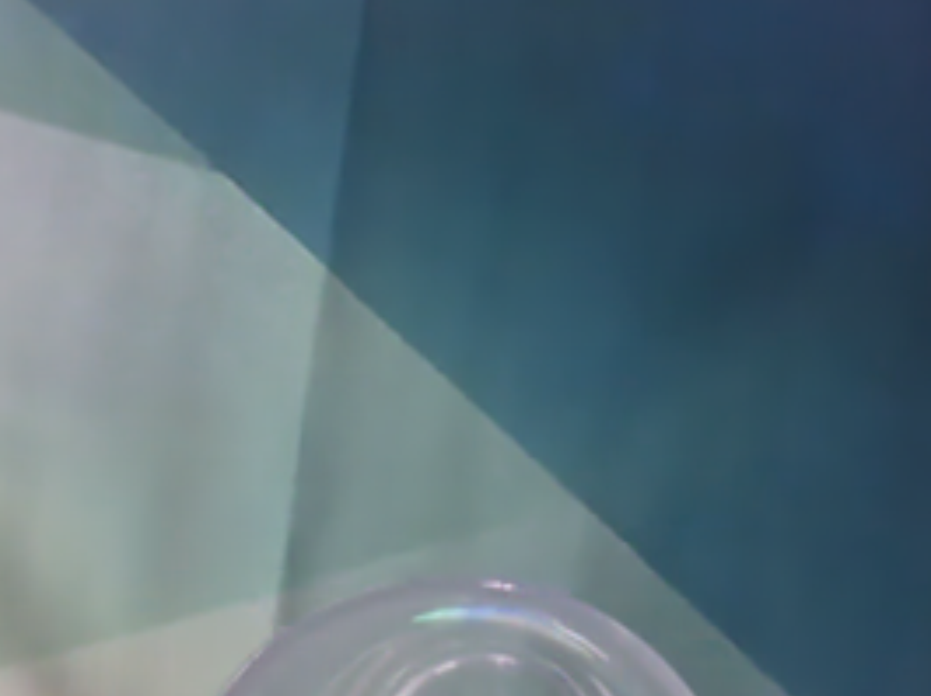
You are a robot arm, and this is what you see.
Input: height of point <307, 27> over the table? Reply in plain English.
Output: Relative to the table, the height of point <307, 27> is 0 mm.
